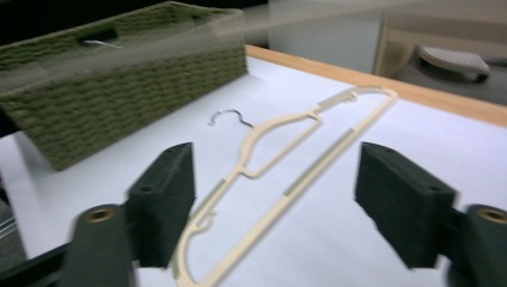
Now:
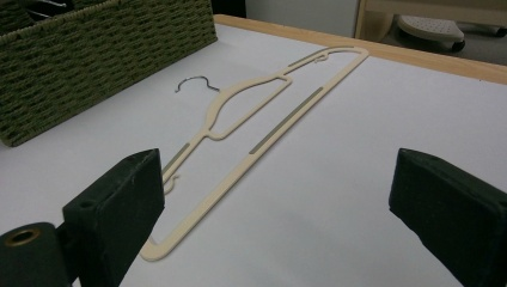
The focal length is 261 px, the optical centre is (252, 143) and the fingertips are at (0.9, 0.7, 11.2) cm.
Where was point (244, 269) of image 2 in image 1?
out of view
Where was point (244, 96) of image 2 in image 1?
[277, 133]
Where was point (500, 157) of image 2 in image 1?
out of view
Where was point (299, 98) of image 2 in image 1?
[331, 139]
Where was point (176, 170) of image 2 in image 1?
[212, 206]
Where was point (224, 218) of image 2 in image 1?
[261, 260]
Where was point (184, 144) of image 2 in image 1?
[219, 179]
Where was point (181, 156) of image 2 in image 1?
[217, 193]
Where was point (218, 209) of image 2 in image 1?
[255, 251]
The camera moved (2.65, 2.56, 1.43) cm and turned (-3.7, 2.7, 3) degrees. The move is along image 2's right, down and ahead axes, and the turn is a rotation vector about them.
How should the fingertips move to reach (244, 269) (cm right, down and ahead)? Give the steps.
Same point in image 1: out of view, so can't triangulate
Estimated depth ≈ 19.5 cm
Right of the camera = (x − centre x) × depth / focal length = (244 − 252) × 19.5 / 261 = -0.6 cm
Down from the camera = (y − centre y) × depth / focal length = (269 − 143) × 19.5 / 261 = 9.4 cm
From the fingertips = (right, down, depth) − fingertips = (-0.6, 9.4, 19.5) − (0.9, 0.7, 11.2) = (-1.5, 8.7, 8.3) cm
If I closed now, would that point be between the fingertips? no
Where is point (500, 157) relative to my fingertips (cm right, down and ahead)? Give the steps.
Same point in image 1: out of view, so can't triangulate
Estimated depth ≈ 24.1 cm
Right of the camera ≈ 23.1 cm
Down from the camera ≈ 1.3 cm
From the fingertips = (right, down, depth) − fingertips = (23.1, 1.3, 24.1) − (0.9, 0.7, 11.2) = (22.2, 0.6, 12.9) cm
If I closed now, would that point be between the fingertips? no
